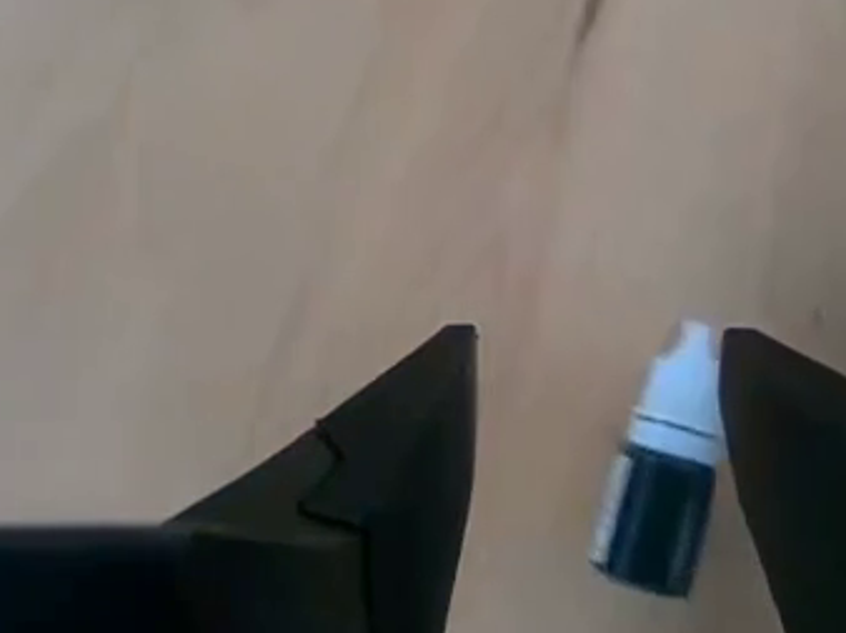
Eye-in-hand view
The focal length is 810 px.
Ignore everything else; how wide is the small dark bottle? 0.7 in
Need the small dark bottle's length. 2.0 in
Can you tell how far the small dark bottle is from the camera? 6.0 in
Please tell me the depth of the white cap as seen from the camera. 6.1 in
